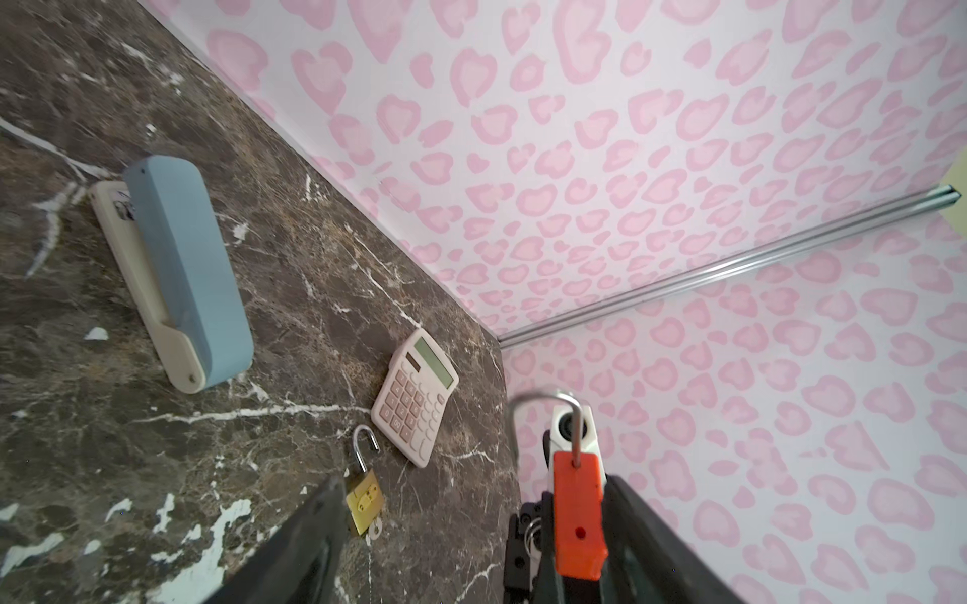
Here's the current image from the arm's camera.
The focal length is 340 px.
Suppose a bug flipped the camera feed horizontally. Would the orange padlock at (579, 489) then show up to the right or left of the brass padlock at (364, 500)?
left
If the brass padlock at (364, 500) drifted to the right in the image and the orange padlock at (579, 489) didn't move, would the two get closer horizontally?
yes
